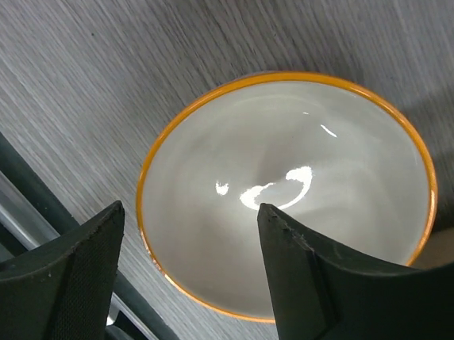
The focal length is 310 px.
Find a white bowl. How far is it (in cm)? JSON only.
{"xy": [312, 145], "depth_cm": 15.0}
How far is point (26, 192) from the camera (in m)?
0.21
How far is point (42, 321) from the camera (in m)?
0.07
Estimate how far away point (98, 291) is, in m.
0.11
